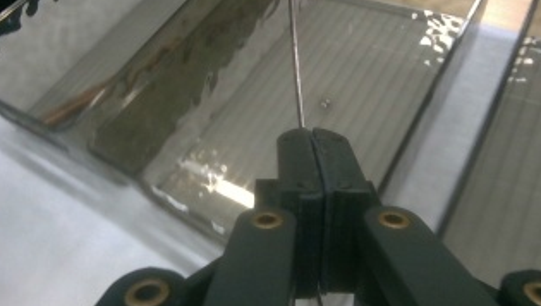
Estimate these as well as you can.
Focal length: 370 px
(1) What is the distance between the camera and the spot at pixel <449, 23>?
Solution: About 11.9 inches.
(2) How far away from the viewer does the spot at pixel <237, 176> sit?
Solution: About 10.4 inches.
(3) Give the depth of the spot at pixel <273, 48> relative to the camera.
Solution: About 12.8 inches.
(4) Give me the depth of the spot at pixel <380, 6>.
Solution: About 12.9 inches.
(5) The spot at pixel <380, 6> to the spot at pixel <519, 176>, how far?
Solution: About 7.3 inches.
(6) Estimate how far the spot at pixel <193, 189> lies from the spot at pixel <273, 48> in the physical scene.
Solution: About 5.6 inches.
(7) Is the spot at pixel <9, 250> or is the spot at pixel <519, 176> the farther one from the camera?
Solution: The spot at pixel <9, 250>.
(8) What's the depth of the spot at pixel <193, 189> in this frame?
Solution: About 10.4 inches.
